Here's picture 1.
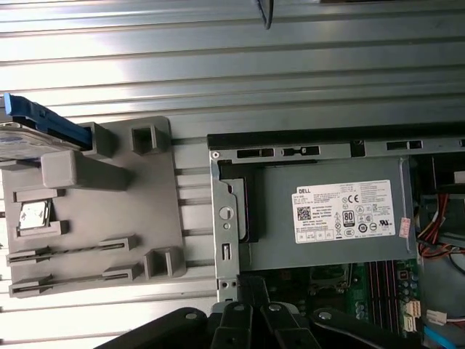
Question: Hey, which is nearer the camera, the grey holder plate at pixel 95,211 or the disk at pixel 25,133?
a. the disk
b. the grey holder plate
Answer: a

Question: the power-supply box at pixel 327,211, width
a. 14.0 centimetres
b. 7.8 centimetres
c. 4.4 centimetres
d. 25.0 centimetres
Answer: b

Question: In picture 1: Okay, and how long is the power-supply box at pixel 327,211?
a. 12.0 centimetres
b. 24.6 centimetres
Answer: a

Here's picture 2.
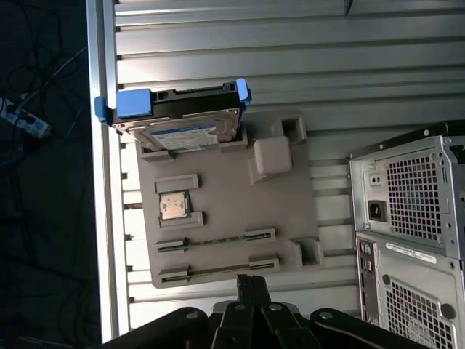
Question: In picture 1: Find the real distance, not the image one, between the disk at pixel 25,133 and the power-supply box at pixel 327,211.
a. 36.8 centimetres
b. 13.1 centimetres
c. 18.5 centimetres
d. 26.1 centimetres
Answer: d

